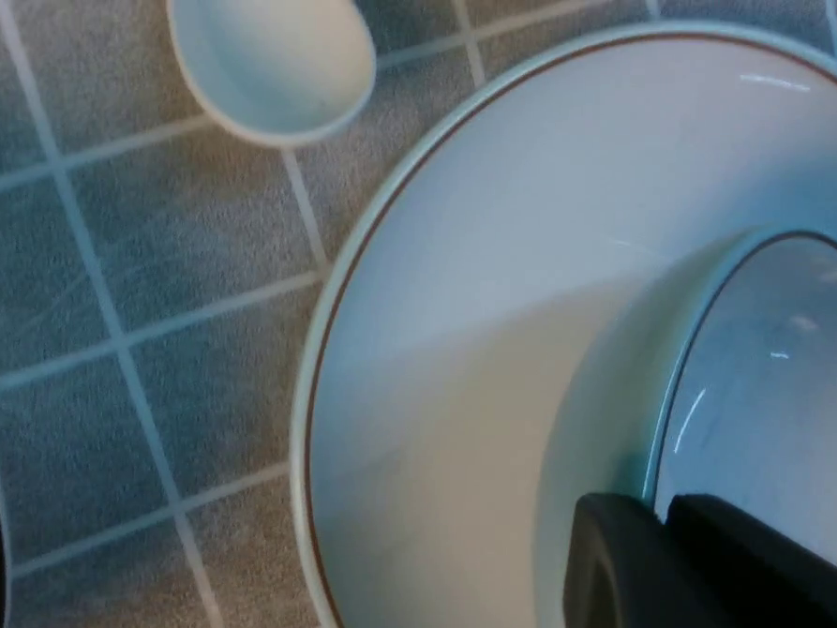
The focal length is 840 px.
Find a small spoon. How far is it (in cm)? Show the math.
Pixel: (277, 66)
Edge pixels: (182, 74), (376, 74)
Span in the image = 376 - 182 = 194 px
Actual span ≈ 3.7 cm
Distance from the camera = focal length × actual span / span in the image = 840 × 3.7 / 194 = 16.0 cm
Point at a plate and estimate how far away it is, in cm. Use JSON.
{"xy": [484, 282], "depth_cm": 18.2}
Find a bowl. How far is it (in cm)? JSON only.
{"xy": [793, 394], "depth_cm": 19.7}
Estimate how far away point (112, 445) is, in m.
0.181
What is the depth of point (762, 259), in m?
0.188
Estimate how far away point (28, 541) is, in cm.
17.9
